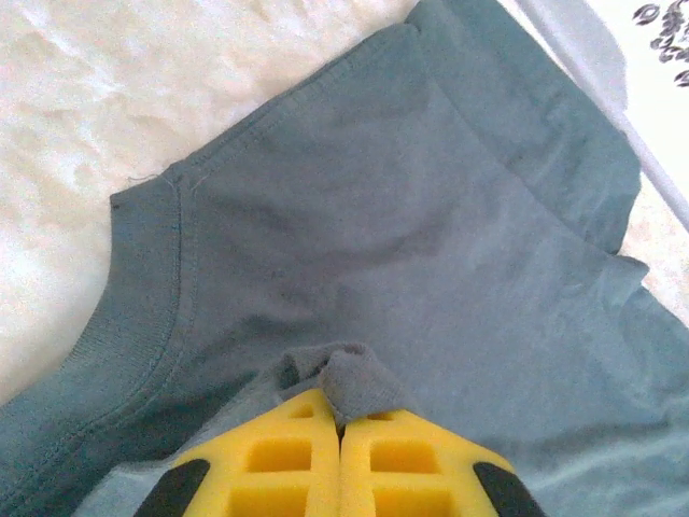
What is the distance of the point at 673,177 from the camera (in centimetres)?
36.9

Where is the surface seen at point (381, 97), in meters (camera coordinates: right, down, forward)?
(0.024, -0.090, 0.232)

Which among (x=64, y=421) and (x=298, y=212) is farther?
(x=298, y=212)

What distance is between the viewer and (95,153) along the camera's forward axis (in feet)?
0.540

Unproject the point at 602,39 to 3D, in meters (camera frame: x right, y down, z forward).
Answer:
(0.201, -0.169, 0.318)

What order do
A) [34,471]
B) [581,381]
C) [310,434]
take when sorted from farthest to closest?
[581,381] > [34,471] > [310,434]

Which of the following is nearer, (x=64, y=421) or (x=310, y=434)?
(x=310, y=434)

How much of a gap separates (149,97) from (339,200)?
96 millimetres

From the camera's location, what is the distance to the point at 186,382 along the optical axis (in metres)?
0.167

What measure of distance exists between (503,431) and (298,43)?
24.0 cm

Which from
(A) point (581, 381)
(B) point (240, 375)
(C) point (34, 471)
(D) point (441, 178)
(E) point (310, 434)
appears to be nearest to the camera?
(E) point (310, 434)

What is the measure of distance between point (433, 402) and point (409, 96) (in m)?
0.170

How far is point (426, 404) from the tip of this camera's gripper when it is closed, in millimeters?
141

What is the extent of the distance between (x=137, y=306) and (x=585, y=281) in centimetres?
28.3

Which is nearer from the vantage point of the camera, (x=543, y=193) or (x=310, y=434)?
(x=310, y=434)

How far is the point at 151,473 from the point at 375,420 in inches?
4.34

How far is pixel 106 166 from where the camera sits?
0.166 m

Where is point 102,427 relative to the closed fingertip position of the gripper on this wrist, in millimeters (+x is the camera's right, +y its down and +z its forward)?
(-85, 25, 56)

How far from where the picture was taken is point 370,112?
8.96 inches

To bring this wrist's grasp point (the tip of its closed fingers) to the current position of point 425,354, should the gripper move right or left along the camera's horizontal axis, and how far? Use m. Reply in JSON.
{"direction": "right", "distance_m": 0.046}

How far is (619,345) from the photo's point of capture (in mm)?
303

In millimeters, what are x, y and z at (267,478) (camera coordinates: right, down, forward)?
(-10, 31, 60)

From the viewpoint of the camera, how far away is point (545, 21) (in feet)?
1.034

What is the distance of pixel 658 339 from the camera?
327 millimetres

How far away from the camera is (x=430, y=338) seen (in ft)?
0.745

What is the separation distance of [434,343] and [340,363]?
0.152 meters

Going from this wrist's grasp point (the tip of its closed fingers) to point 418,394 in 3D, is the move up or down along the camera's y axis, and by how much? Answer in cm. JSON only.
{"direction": "down", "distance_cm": 3.4}
